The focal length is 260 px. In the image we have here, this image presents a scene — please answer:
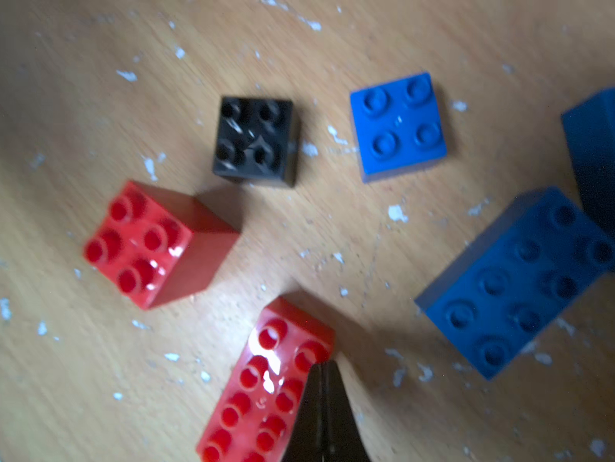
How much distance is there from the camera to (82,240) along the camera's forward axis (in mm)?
139

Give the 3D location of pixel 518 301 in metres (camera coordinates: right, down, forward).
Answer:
(0.074, 0.023, 0.088)

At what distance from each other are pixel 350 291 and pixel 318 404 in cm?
4.9

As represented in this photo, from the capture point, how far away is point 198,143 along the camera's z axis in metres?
0.129

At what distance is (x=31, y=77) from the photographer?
14.6cm

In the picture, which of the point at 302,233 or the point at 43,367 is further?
the point at 43,367

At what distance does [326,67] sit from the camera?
0.394 ft

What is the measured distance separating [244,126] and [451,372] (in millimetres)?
130

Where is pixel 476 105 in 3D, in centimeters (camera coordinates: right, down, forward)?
(7.3, -5.1, 10.9)

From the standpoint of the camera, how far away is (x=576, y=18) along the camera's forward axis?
0.341 ft

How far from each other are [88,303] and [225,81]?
0.415 ft

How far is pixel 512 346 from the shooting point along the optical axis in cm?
8.8

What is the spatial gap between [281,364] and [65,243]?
13.1 cm

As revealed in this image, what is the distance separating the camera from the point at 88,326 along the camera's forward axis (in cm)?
13.7

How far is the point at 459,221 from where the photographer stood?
11.0 centimetres

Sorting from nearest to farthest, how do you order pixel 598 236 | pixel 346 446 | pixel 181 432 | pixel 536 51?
pixel 346 446
pixel 598 236
pixel 536 51
pixel 181 432

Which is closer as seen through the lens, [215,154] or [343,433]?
[343,433]
